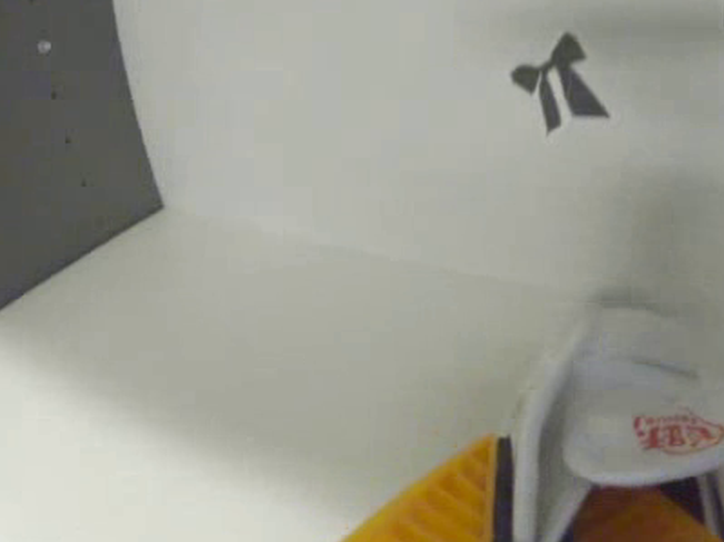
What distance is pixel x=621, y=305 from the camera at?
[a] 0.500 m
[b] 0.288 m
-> b
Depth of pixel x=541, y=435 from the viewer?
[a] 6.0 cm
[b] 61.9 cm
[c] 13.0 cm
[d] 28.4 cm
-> c
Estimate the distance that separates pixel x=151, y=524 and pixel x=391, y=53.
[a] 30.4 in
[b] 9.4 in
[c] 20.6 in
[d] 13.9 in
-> b
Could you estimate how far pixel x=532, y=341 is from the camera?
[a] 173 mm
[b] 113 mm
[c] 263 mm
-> c
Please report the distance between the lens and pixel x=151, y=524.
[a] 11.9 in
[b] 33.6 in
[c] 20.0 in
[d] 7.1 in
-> d
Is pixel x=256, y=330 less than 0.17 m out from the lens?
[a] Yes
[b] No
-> b
